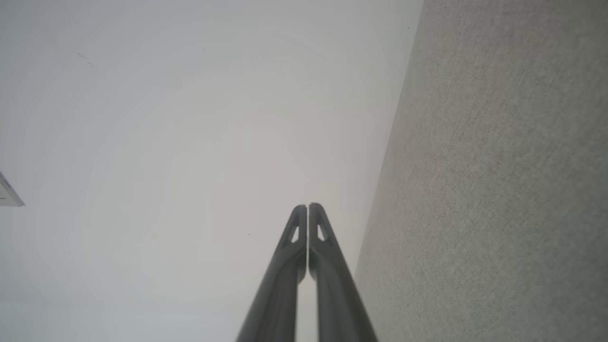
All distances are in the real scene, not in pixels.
**Question:** What distance is there between the point at (485, 97) and the point at (531, 42)?
**Answer:** 0.047 meters.

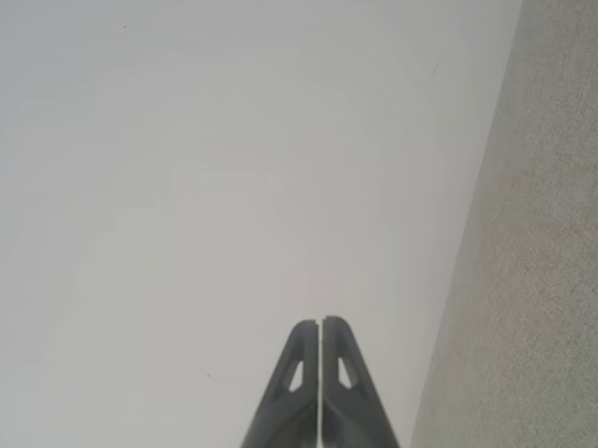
**Question:** What distance is there between the point at (596, 359) and the point at (576, 402)?
**Answer:** 0.029 meters.

